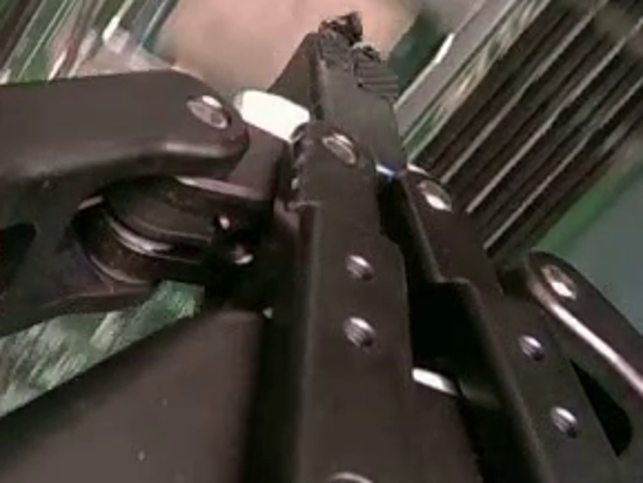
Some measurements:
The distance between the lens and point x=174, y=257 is 11.0 cm.
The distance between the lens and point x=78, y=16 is 17.6 cm.
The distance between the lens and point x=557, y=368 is 9.8 cm.
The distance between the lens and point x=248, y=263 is 11.1 cm.
